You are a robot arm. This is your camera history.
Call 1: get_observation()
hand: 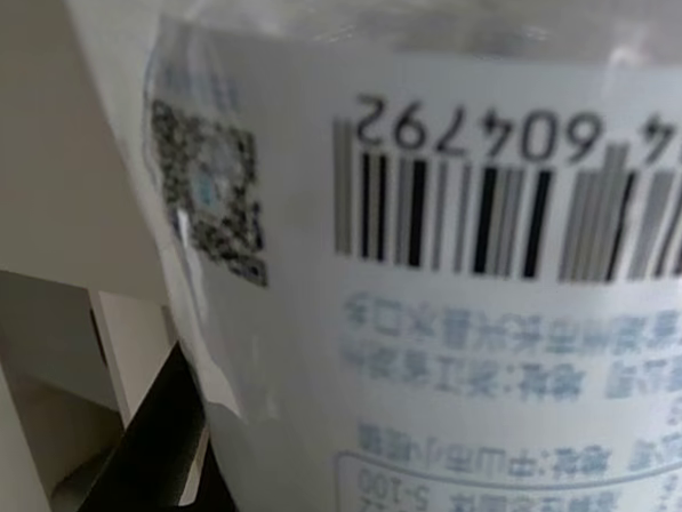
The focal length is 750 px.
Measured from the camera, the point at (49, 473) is 1142 mm away.
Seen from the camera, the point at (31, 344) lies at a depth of 976 mm.
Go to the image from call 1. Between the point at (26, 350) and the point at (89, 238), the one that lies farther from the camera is the point at (26, 350).
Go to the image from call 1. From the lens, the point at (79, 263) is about 644 mm away.
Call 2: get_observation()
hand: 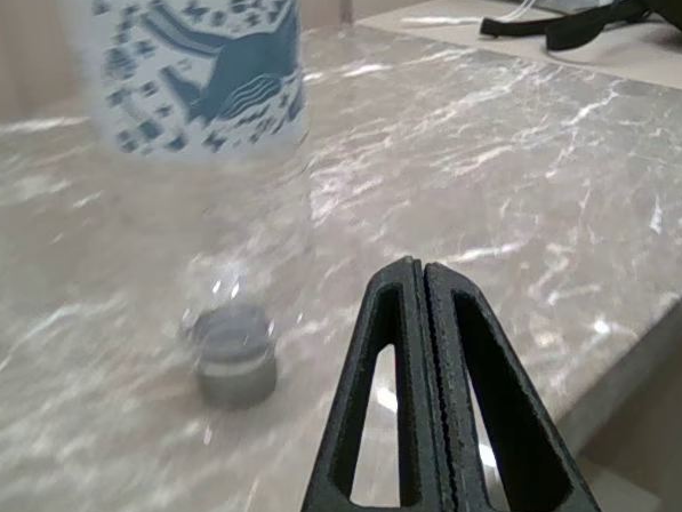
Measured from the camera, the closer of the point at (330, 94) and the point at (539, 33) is the point at (330, 94).
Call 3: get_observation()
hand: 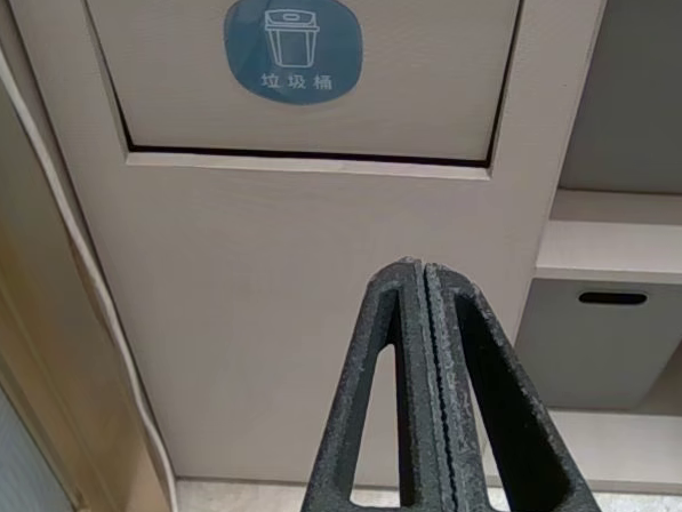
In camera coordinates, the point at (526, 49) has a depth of 534 mm.
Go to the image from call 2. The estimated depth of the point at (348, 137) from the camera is 540 mm.
